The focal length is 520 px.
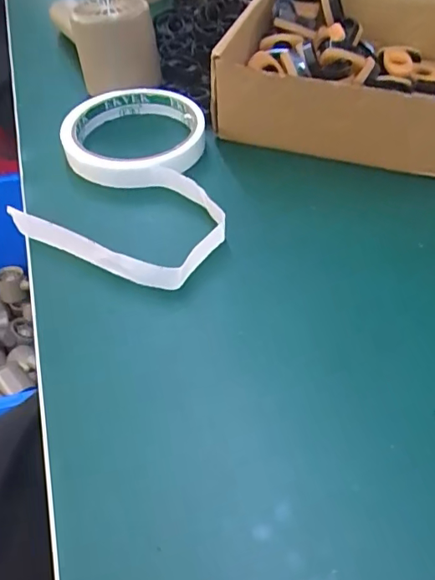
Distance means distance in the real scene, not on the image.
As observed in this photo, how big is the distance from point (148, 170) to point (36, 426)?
0.550 feet

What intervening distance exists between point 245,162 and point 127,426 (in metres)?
0.182

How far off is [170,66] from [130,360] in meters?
0.233

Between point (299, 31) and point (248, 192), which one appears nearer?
point (248, 192)

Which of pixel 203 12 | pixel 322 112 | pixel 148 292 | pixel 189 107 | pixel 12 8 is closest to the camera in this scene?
pixel 148 292

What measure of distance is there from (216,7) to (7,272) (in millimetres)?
745

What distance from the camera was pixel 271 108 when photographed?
1.046 feet

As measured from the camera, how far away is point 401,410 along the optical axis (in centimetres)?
23.1

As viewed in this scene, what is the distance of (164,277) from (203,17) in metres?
0.283

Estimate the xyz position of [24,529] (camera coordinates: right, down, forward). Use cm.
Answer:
(-11.0, 13.7, 30.4)

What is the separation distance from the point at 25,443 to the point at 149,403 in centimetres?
8.6

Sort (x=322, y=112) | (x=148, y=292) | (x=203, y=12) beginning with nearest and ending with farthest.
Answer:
1. (x=148, y=292)
2. (x=322, y=112)
3. (x=203, y=12)

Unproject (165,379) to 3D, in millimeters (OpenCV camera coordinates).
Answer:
(-28, 49, 287)

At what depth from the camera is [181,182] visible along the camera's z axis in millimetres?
312

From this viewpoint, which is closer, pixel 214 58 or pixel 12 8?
pixel 214 58

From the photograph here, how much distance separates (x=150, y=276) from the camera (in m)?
0.264

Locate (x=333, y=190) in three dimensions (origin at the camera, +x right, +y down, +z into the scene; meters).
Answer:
(0.073, -0.063, 0.326)

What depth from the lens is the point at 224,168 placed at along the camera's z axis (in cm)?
34.7

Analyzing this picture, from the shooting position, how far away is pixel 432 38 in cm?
39.2

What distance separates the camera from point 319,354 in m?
0.268

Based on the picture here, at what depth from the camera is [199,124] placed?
34.0 centimetres

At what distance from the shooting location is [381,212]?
0.309 metres

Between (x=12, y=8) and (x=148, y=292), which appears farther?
(x=12, y=8)
